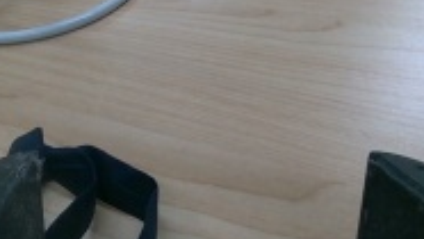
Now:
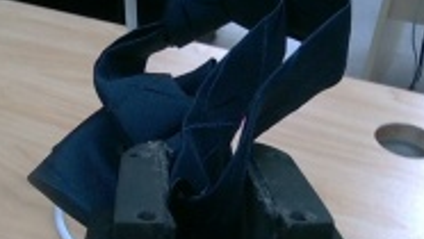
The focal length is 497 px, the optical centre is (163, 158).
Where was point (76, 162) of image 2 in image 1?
moved
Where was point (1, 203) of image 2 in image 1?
out of view
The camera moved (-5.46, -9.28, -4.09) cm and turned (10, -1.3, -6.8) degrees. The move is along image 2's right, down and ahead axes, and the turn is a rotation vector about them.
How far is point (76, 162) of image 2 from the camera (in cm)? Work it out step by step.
In image 1: it moved, so can't triangulate
Estimated depth ≈ 12.7 cm
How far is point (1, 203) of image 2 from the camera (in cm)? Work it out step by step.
In image 1: out of view, so can't triangulate
Estimated depth ≈ 34.4 cm
